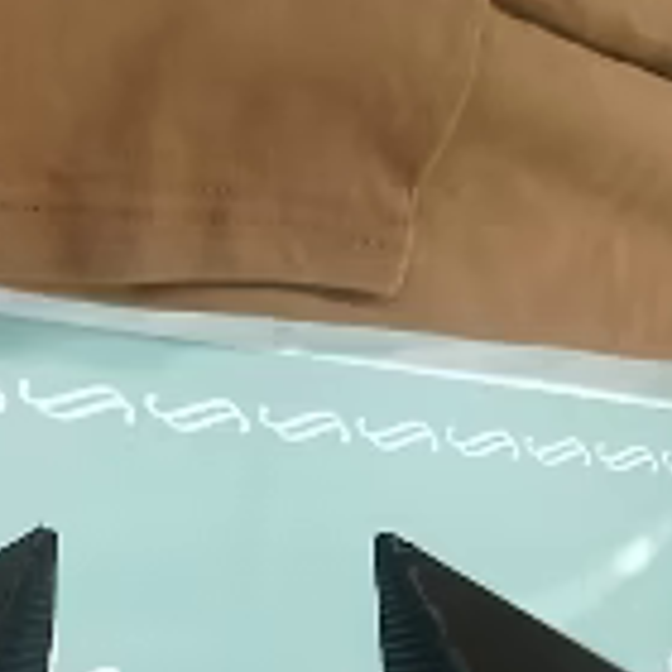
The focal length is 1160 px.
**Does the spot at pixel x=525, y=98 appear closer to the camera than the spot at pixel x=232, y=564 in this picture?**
no

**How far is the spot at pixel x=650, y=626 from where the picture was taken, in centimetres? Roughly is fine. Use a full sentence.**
From where the picture was taken, the spot at pixel x=650, y=626 is about 42 cm away.

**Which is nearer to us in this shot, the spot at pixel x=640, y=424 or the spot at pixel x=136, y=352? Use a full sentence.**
Comparing the spot at pixel x=640, y=424 and the spot at pixel x=136, y=352, the smaller distance from the camera belongs to the spot at pixel x=136, y=352.

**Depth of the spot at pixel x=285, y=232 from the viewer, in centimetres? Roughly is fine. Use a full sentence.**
The depth of the spot at pixel x=285, y=232 is 30 cm.

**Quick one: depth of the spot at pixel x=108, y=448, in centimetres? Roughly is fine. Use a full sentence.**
The range from the camera to the spot at pixel x=108, y=448 is 28 cm.

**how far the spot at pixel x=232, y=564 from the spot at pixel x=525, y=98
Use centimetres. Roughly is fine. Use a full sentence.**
Going straight from the spot at pixel x=232, y=564 to the spot at pixel x=525, y=98 covers 17 cm.

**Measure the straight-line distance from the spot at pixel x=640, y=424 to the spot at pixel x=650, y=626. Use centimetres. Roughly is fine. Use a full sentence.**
A string stretched from the spot at pixel x=640, y=424 to the spot at pixel x=650, y=626 would measure 7 cm.

